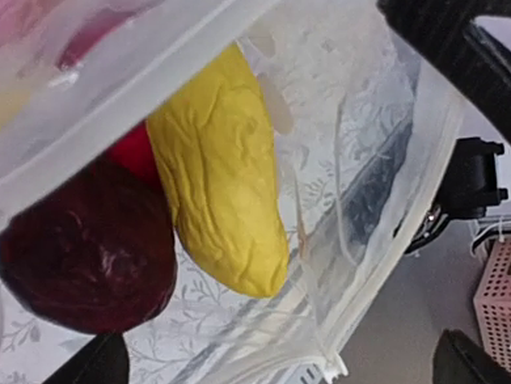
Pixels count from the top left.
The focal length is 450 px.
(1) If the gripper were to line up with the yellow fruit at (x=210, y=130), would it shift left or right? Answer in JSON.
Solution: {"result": "left"}
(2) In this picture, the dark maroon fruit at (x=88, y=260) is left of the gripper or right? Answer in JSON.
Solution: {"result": "left"}
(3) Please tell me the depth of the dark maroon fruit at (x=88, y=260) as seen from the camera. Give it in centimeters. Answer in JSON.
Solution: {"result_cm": 12.9}
